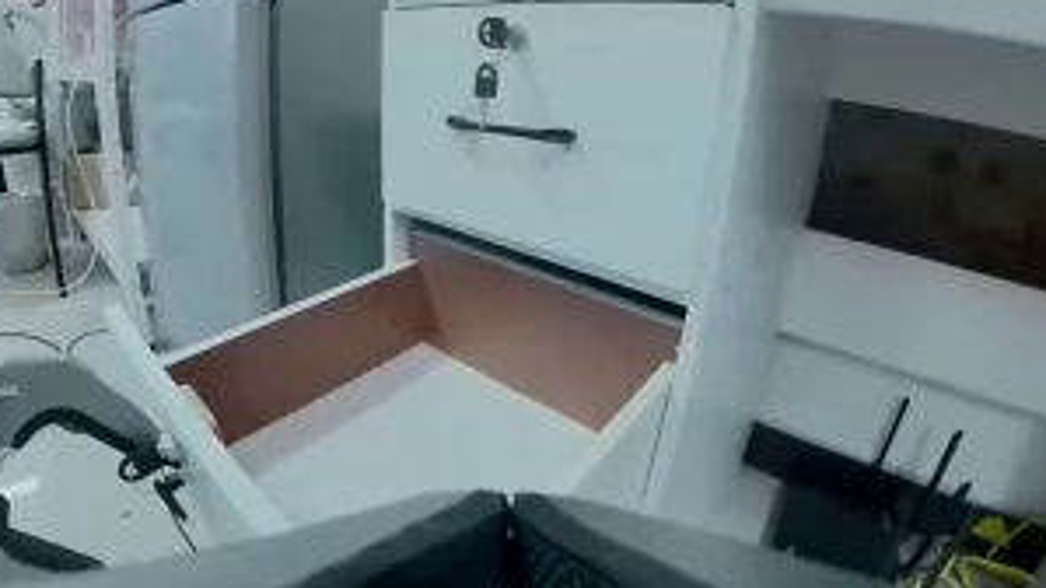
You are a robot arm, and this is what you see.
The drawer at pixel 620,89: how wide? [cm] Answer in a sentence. The width across the drawer at pixel 620,89 works out to 17.5 cm.
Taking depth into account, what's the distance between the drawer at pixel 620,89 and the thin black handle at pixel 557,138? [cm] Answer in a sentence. The distance separating the drawer at pixel 620,89 and the thin black handle at pixel 557,138 is roughly 5.2 cm.
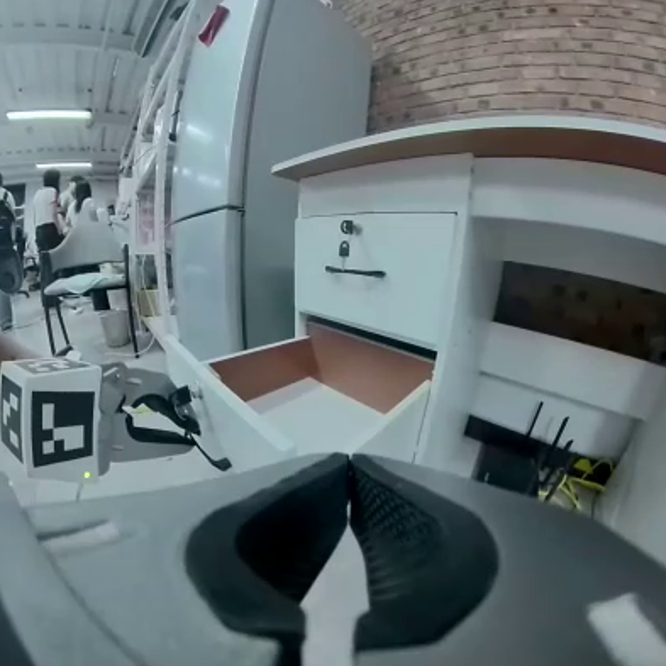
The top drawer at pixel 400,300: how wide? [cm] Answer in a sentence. The width across the top drawer at pixel 400,300 works out to 17.6 cm.
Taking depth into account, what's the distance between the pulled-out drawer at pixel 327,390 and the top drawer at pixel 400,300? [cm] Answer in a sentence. The distance separating the pulled-out drawer at pixel 327,390 and the top drawer at pixel 400,300 is roughly 25.9 cm.
